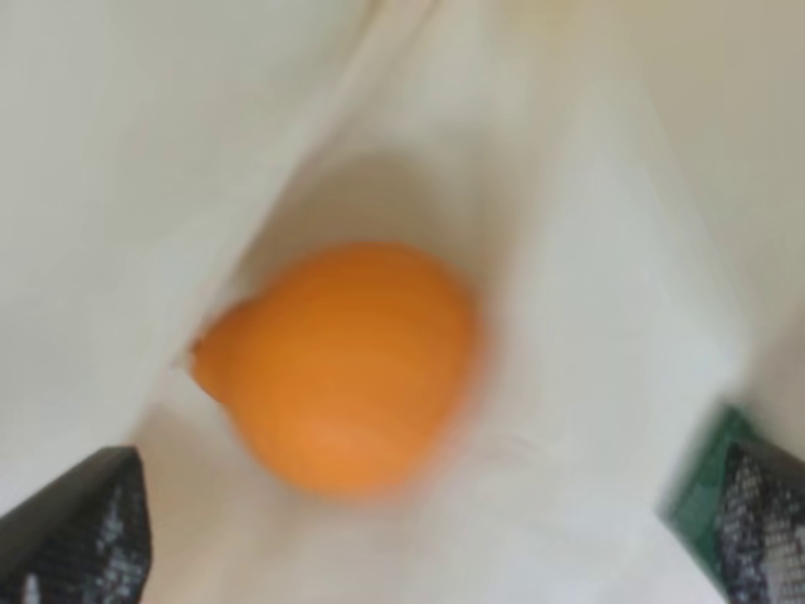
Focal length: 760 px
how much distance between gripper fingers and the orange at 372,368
8.3 cm
